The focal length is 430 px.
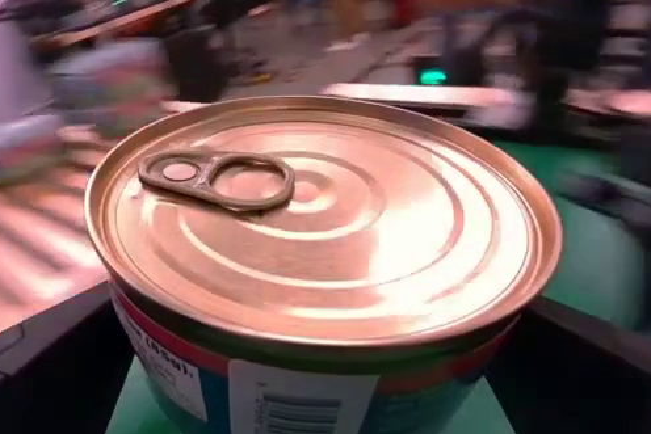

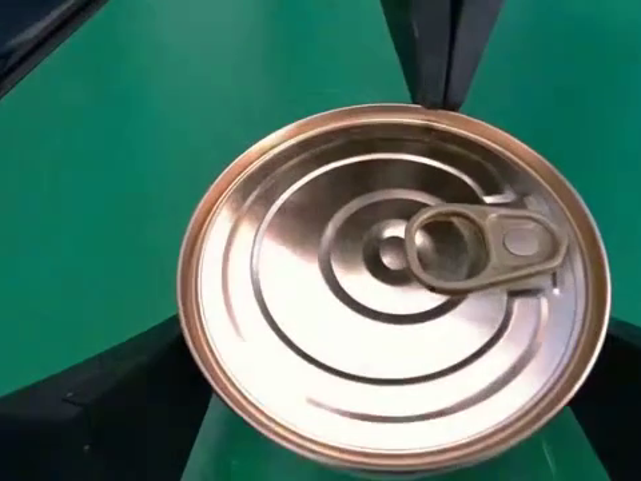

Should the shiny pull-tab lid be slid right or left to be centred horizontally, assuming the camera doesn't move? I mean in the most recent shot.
left
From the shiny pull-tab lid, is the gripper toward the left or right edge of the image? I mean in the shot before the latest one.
right
